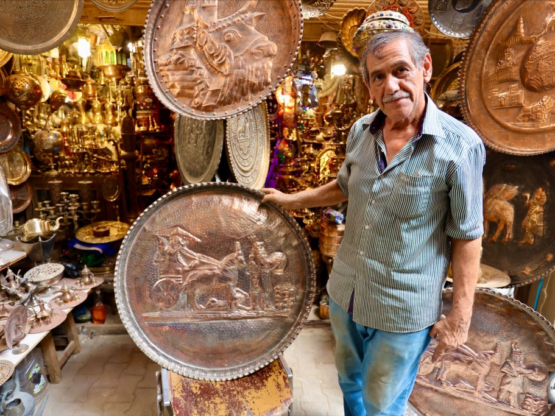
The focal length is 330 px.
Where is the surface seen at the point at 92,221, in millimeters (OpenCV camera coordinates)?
(-2236, 162, 3925)

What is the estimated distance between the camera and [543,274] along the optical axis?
2049 mm

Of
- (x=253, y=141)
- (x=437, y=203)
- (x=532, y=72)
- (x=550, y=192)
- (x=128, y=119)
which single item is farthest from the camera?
(x=128, y=119)

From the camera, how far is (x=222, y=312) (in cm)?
180

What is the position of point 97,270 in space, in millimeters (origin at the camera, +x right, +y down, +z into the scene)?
(-1784, 623, 3228)

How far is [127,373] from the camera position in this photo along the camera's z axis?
2.57 metres

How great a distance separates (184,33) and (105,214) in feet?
10.7

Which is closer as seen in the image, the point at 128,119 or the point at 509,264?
the point at 509,264

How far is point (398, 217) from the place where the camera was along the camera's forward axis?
1.29 meters

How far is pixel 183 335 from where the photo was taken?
1.76 metres

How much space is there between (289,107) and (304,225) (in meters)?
1.32

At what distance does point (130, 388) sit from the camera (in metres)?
2.41

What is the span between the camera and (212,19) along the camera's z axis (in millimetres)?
1484

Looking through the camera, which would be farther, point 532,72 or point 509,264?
point 509,264

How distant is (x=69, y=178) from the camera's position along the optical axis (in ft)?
12.5

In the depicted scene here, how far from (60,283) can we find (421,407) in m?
2.82

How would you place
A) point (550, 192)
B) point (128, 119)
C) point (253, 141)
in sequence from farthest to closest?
point (128, 119) > point (253, 141) > point (550, 192)

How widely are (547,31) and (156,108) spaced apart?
159 inches

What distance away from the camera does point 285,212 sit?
5.89ft

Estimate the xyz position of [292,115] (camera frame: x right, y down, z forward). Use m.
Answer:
(0.17, -1.04, 3.66)

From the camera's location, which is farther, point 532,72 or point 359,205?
point 532,72

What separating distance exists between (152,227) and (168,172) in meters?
3.15

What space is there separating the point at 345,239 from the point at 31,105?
11.1 feet
